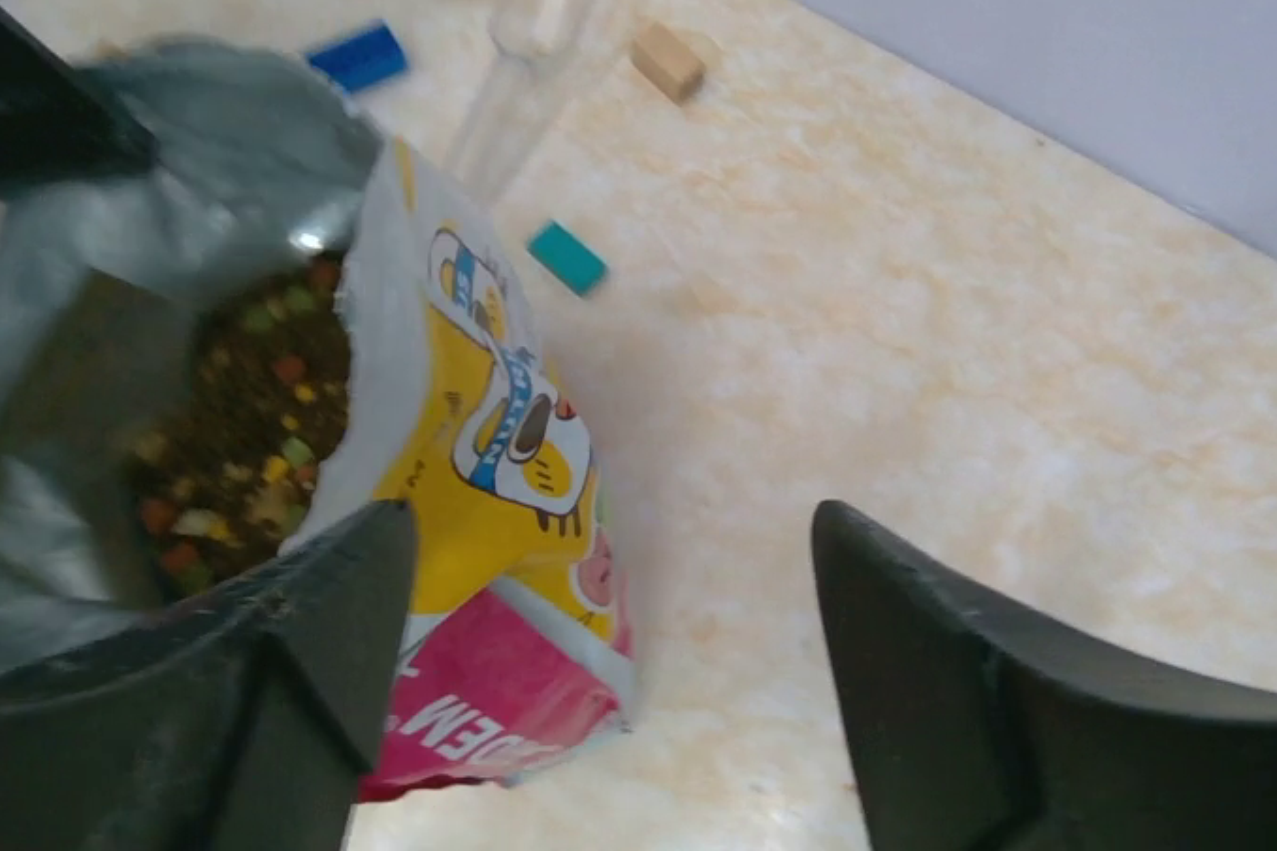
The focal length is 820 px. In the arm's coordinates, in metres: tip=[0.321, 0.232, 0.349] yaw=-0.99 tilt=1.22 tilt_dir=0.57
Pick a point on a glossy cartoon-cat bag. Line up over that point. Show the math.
Glossy cartoon-cat bag: at (466, 445)
Where the gripper would land: (598, 645)
Error right in the image: about -0.035 m
Error up in the image: about 0.030 m
Image right, in the arm's axes = (cos(yaw), sin(yaw)) = (cos(-0.99), sin(-0.99)) = (0.549, -0.836)
Image up, in the arm's axes = (-sin(yaw), cos(yaw)) = (0.836, 0.549)
Move = error right * image right + error up * image up = -0.035 * (0.549, -0.836) + 0.030 * (0.836, 0.549) = (0.006, 0.046) m
Target = tip + move = (0.321, 0.232) + (0.006, 0.046) = (0.327, 0.278) m
Length of the move = sqrt(0.006^2 + 0.046^2) = 0.046 m
Lined up already (within 0.02 m)? 0.046 >= 0.02, so no
